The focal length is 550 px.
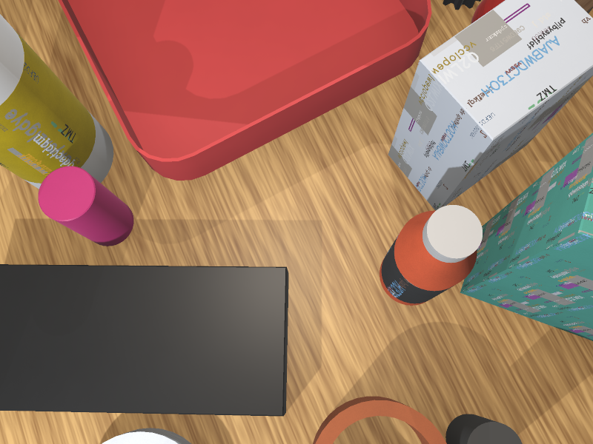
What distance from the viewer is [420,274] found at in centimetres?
32.9

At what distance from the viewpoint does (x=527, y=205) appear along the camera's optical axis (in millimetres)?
332

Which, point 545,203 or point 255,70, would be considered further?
point 255,70

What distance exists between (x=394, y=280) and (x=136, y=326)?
192 mm

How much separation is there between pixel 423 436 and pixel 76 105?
34.2cm

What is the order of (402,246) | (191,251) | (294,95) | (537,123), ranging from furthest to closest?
1. (294,95)
2. (191,251)
3. (537,123)
4. (402,246)

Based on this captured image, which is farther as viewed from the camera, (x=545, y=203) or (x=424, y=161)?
(x=424, y=161)

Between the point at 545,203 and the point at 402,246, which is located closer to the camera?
the point at 545,203

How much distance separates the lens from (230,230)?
0.456 m

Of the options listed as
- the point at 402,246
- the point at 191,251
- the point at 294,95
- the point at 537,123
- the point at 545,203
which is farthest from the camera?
the point at 294,95

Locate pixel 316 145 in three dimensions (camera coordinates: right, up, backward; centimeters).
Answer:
(1.8, 6.6, -47.2)

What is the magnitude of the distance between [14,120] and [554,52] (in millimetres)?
329

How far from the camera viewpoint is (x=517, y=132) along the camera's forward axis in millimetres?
351

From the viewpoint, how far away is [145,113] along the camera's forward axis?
0.482m

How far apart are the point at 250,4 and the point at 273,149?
14.4 centimetres

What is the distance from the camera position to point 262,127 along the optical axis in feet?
1.448

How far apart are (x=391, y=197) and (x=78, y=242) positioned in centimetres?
26.5

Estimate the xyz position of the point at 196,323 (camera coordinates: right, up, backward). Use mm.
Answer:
(-74, -75, -405)

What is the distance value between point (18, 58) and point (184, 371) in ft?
0.767

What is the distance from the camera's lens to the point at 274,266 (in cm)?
44.6

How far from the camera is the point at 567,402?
0.411 metres

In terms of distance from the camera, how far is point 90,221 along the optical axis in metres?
0.392

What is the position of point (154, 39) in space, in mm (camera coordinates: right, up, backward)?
(-130, 167, -501)
